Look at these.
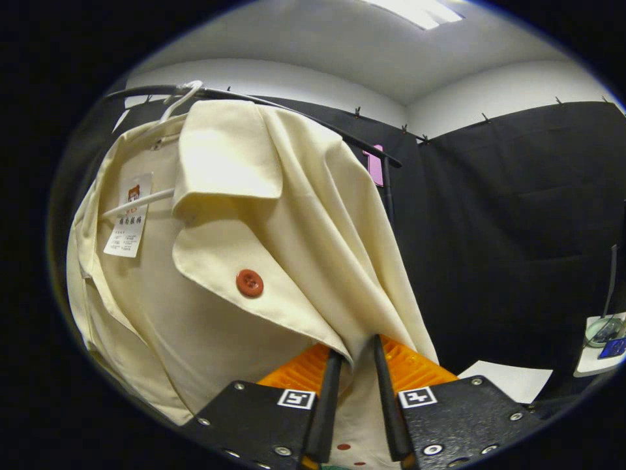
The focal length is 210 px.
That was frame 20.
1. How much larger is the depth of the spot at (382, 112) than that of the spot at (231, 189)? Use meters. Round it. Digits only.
1.73
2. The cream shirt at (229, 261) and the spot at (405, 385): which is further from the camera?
cream shirt at (229, 261)
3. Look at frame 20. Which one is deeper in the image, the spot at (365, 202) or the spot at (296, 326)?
spot at (365, 202)
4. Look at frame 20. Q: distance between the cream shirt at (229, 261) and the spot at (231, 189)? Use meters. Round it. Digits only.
0.04
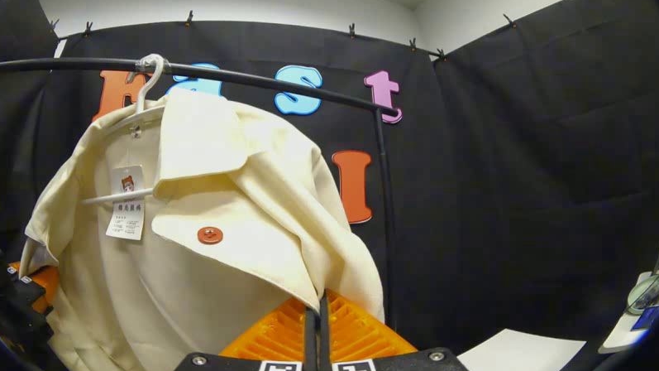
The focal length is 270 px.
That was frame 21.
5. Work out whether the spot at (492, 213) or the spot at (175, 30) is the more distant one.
spot at (492, 213)
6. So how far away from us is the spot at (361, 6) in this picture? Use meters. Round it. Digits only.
1.81
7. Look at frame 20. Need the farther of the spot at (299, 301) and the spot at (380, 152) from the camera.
spot at (380, 152)
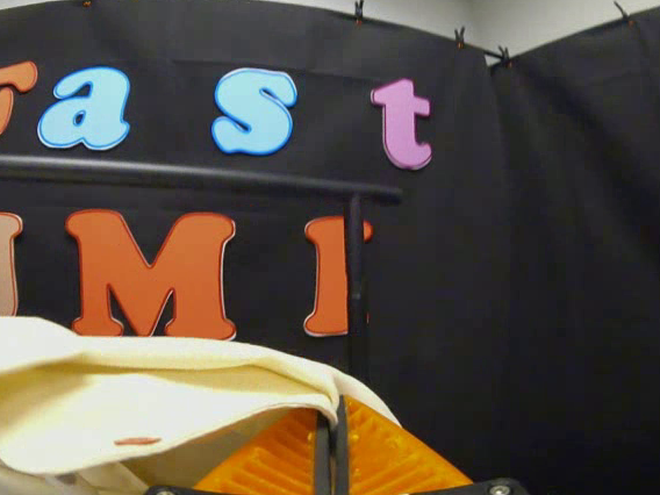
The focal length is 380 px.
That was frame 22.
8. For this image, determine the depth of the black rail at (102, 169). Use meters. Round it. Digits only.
0.20
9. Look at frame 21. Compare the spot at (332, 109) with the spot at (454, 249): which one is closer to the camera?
spot at (332, 109)
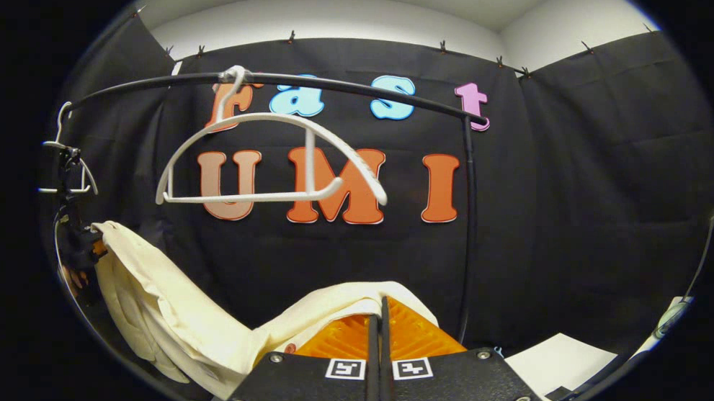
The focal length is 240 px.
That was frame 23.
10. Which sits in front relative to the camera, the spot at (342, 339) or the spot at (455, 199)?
spot at (342, 339)
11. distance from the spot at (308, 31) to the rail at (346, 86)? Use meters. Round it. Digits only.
1.36
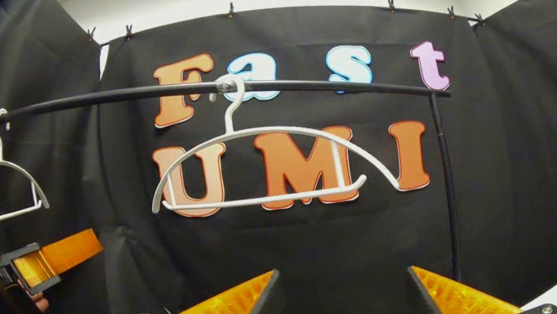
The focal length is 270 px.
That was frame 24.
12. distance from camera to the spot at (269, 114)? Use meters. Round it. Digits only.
1.02
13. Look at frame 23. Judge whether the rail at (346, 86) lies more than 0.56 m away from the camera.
No.
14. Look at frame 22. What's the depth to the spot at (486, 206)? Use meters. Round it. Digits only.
1.06
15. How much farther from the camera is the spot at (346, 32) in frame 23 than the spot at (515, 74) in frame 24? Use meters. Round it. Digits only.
0.27
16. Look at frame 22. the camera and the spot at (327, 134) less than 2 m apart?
Yes.
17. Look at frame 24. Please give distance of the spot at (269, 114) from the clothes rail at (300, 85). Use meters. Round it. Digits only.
0.62
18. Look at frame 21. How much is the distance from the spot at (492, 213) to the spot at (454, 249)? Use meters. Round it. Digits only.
0.28
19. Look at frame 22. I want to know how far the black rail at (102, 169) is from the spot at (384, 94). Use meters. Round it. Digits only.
0.90
